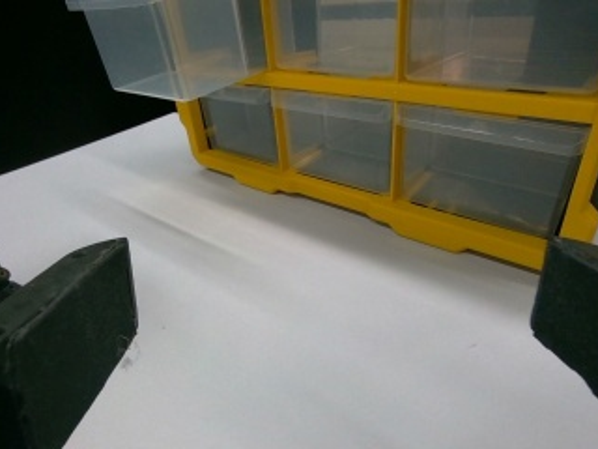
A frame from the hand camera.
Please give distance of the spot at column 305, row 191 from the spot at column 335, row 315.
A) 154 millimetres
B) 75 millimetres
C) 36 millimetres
A
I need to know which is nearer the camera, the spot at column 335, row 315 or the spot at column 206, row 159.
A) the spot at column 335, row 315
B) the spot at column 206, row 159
A
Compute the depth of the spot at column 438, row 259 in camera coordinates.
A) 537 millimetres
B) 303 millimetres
B
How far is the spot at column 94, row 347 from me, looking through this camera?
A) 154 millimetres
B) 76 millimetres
B
